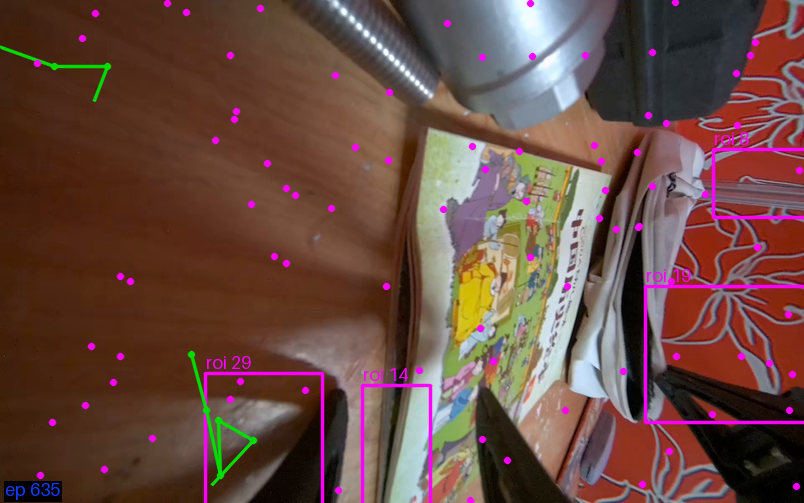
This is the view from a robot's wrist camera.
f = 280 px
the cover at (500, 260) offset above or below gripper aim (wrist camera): up: 2 centimeters
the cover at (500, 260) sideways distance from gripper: right: 5 centimeters
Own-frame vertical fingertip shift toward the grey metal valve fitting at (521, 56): up
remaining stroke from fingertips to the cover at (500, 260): 6 centimeters
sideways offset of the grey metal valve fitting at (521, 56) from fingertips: right: 3 centimeters
